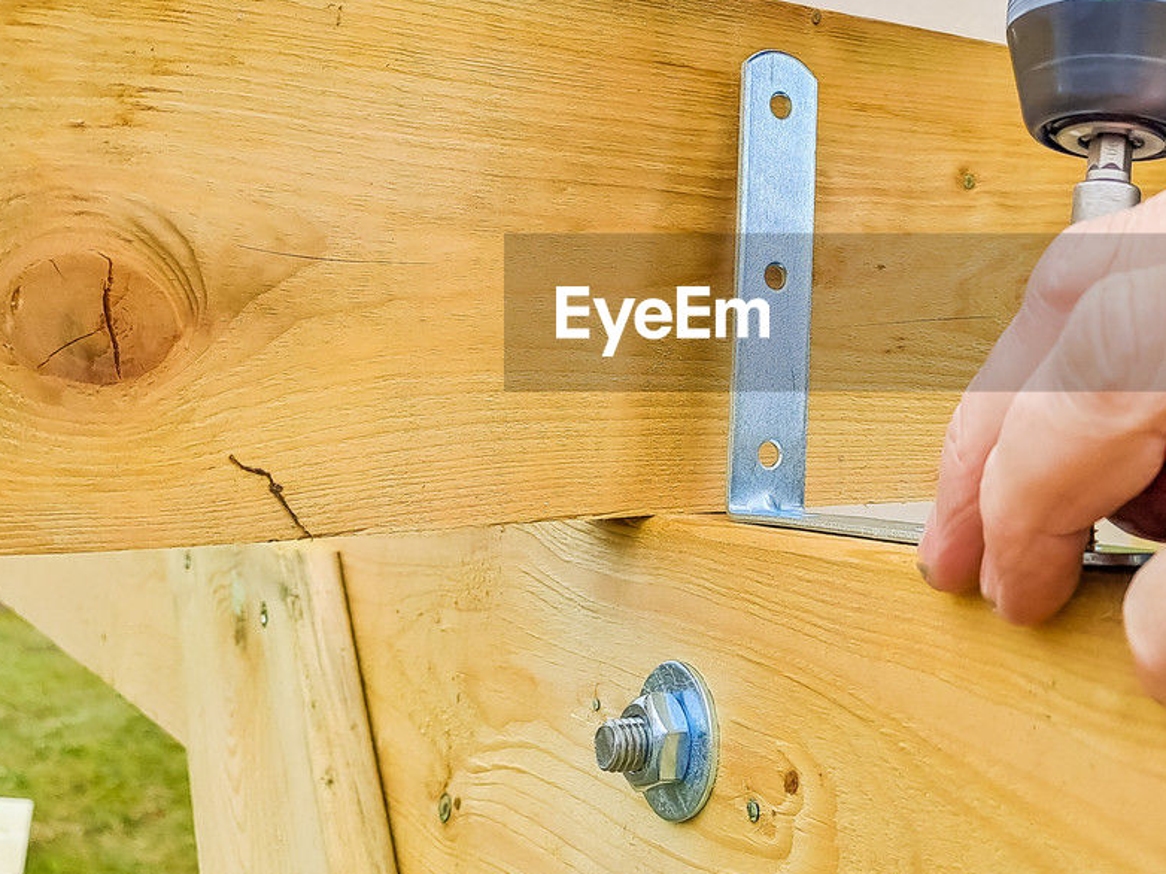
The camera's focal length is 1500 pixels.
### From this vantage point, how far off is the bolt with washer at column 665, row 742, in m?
Approximately 0.289 m.

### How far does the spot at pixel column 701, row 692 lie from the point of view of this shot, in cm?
Approximately 28.9 cm.

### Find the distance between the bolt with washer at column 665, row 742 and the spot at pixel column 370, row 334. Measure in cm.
Approximately 9.7 cm.

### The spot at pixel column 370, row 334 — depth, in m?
Approximately 0.287 m.

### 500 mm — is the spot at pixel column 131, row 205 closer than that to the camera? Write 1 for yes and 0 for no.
1

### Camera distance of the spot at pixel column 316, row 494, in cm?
Approximately 28.3 cm.

